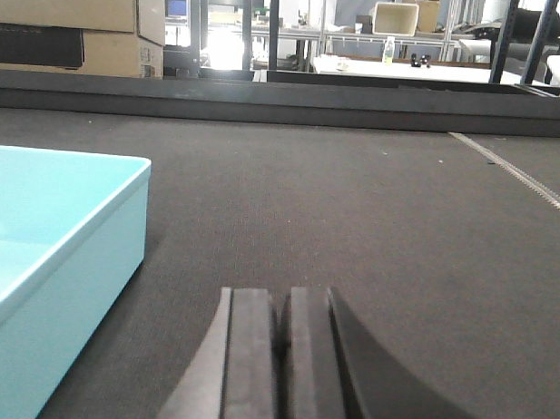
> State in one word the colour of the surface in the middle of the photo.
Black.
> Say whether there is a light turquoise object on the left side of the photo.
Yes, there is a light turquoise object on the left side.
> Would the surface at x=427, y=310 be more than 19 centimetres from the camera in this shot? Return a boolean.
True
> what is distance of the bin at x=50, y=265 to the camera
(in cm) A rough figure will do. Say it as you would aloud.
Twenty-six centimetres.
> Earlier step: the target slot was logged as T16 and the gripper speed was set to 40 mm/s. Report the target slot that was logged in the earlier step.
Slot T16.
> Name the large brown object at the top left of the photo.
It is a cardboard box.
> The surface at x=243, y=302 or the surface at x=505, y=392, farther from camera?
The surface at x=505, y=392.
